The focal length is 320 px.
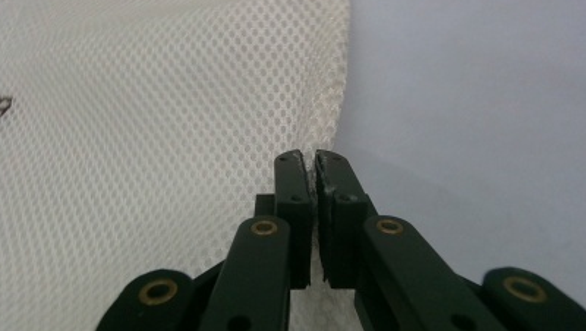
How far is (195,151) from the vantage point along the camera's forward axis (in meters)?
0.130

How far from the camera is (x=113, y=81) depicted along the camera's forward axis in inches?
6.14

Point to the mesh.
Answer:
[309, 164]

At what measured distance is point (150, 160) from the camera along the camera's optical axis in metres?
0.135

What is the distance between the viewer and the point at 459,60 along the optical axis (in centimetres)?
13.8

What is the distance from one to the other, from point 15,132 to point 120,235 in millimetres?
97

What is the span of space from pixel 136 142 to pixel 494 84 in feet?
0.505

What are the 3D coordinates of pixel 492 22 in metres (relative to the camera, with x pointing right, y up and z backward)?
(0.090, 0.064, -0.144)

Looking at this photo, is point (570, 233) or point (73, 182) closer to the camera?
point (570, 233)

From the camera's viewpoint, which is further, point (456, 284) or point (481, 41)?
point (481, 41)

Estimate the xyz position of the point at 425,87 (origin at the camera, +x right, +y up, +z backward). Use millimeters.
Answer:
(56, 33, -135)

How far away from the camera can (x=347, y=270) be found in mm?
78

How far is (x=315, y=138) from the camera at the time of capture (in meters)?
0.109

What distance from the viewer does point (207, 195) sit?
0.385 ft

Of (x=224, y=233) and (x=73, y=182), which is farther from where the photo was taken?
(x=73, y=182)

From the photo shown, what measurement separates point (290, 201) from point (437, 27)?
0.400 ft

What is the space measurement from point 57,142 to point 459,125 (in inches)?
7.15

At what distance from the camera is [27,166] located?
149mm
